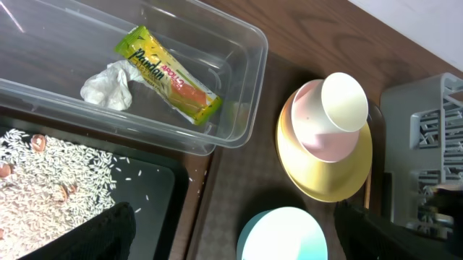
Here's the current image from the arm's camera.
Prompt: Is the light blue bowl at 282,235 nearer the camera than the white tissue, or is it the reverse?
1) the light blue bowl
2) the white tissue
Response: 2

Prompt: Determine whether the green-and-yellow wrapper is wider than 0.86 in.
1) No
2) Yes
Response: 2

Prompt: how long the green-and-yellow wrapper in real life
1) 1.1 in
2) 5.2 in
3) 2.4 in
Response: 2

